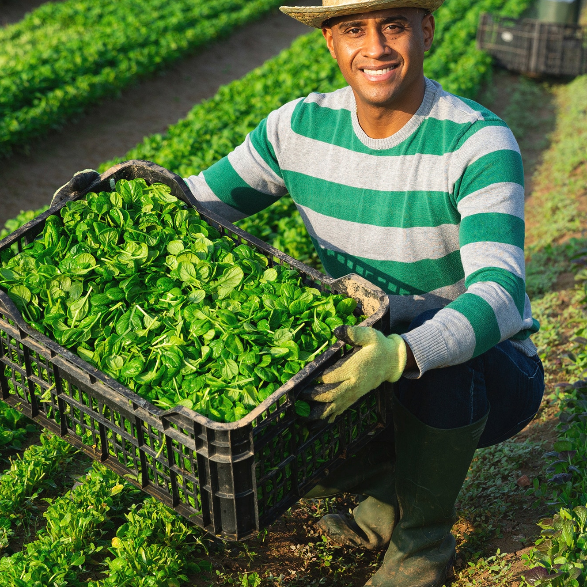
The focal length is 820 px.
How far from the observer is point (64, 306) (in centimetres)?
244

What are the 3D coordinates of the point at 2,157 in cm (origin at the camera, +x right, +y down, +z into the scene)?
(-258, -121, 731)

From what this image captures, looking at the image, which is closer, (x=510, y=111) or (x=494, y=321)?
(x=494, y=321)

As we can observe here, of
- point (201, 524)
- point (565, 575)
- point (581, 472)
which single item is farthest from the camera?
point (581, 472)

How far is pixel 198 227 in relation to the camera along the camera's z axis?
8.95 ft

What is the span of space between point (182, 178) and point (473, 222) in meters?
1.05

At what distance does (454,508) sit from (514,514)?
56 cm

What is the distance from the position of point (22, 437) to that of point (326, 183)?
185 cm

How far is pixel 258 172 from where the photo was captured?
2.97m

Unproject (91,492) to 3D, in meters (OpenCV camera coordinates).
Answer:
(-0.77, 0.76, 3.19)

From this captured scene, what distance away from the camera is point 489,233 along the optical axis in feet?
7.79

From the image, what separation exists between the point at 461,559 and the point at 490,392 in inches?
28.2

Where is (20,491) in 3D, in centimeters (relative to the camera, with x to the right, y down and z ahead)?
(-105, 76, 324)

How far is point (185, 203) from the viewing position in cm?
285

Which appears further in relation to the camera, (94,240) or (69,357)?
(94,240)

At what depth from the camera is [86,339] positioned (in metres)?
2.34

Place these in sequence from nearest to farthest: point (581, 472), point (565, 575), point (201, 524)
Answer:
1. point (201, 524)
2. point (565, 575)
3. point (581, 472)

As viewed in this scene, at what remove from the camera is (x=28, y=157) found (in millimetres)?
7527

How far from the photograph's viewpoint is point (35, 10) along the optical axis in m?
11.2

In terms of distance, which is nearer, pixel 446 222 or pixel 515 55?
pixel 446 222

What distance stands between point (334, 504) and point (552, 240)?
3.01 m

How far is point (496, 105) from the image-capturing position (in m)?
8.48

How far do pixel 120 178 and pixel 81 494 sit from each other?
1.21m
